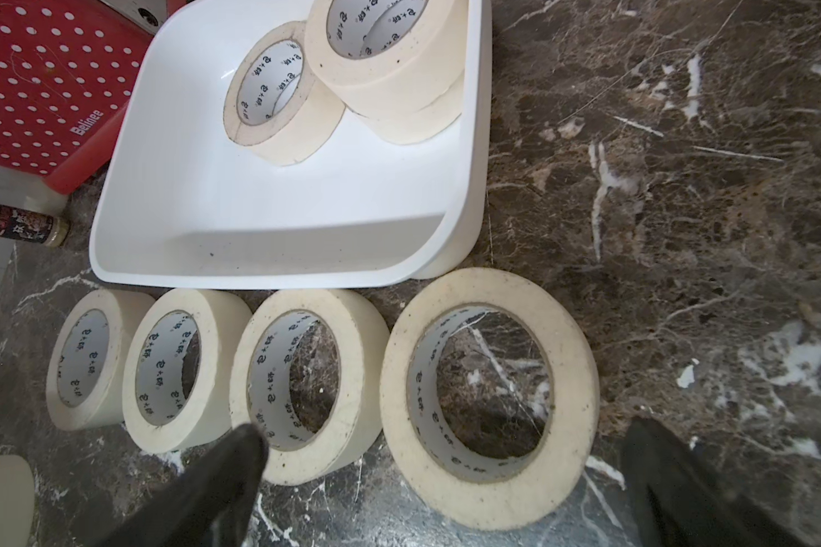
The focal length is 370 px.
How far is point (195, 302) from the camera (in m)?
0.299
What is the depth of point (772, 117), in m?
0.200
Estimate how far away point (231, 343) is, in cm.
28.5
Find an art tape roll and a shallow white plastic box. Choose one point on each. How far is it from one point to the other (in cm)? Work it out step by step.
Art tape roll: at (491, 494), depth ≈ 17.7 cm
Shallow white plastic box: at (368, 216), depth ≈ 29.2 cm
Gap in the image plane ≈ 15.0 cm
Depth gap = 29.2 - 17.7 = 11.5 cm
Total distance = √(gap in the image plane² + depth gap²) = √(15.0² + 11.5²) = 18.9 cm
